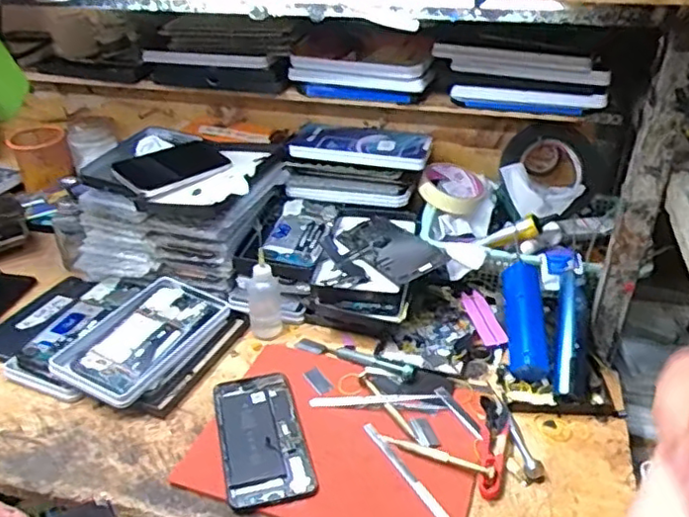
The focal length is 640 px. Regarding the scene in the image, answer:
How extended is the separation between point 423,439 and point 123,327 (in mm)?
328

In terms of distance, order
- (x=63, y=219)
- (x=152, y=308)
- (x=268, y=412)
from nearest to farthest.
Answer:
(x=268, y=412) → (x=152, y=308) → (x=63, y=219)

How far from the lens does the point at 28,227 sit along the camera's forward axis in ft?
2.91

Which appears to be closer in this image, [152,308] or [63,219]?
[152,308]

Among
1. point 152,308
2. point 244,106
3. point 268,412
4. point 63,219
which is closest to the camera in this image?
point 268,412

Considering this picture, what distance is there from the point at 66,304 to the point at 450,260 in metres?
0.45

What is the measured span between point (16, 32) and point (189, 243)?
51.7 cm

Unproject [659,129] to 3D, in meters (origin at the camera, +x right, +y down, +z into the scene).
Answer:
(0.277, -0.114, 0.560)

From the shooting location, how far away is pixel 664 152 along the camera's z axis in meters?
0.57

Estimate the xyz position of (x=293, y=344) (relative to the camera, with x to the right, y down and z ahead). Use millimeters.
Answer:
(-58, 97, 715)

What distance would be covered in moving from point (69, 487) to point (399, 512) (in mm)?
282

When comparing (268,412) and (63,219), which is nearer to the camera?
(268,412)

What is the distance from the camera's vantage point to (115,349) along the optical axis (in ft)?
2.09

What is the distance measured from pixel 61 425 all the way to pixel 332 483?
0.27m

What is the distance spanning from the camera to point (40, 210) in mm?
884

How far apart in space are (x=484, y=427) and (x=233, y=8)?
45.2 centimetres

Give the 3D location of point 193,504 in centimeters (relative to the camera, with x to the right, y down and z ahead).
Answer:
(-12.7, 20.6, 53.3)

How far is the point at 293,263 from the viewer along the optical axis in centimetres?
74.8

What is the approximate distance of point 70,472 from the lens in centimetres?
55.8

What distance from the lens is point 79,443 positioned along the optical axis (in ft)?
1.92

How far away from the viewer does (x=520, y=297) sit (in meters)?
0.69

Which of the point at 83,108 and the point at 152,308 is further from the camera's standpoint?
the point at 83,108

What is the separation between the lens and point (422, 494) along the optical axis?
542 millimetres
